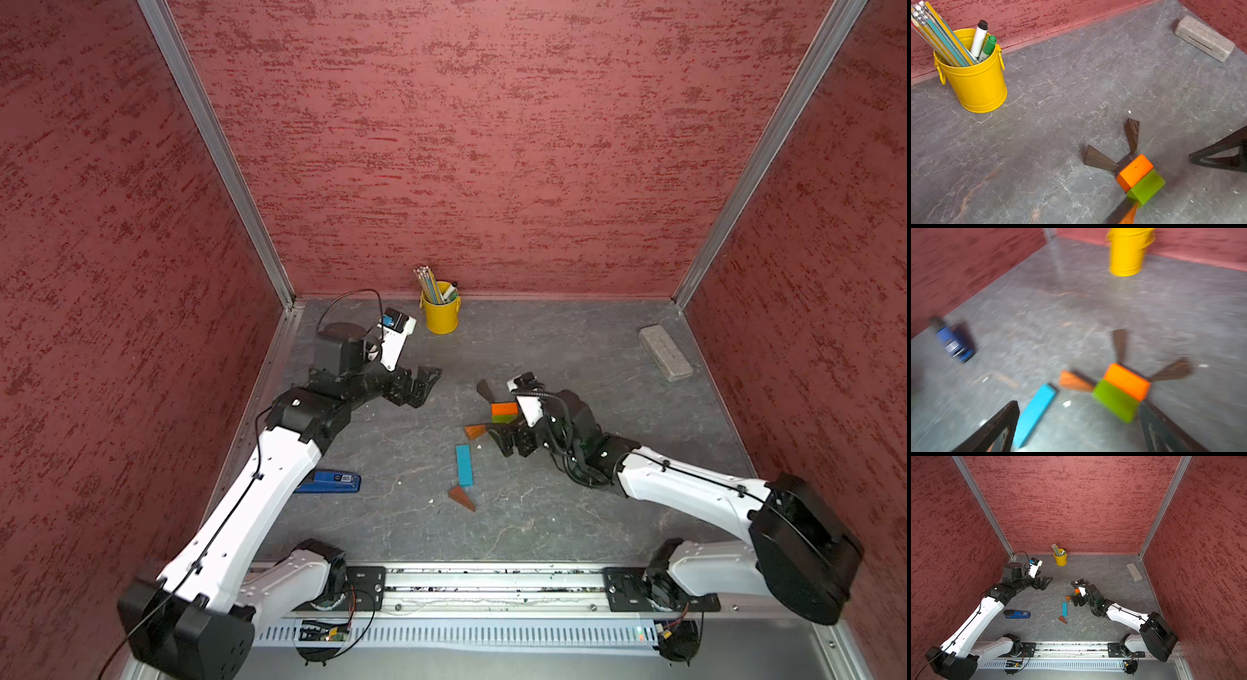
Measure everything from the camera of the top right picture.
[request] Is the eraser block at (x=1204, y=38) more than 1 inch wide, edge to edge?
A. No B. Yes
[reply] B.
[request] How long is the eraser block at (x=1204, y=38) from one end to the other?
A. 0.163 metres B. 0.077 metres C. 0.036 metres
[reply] A.
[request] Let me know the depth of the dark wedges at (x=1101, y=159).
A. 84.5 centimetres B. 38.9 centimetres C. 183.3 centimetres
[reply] B.
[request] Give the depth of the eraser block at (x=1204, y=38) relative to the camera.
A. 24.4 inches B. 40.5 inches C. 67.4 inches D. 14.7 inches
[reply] A.
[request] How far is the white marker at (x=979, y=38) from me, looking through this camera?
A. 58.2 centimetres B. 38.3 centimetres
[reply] B.
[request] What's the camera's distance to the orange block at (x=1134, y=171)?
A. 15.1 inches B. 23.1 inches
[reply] A.
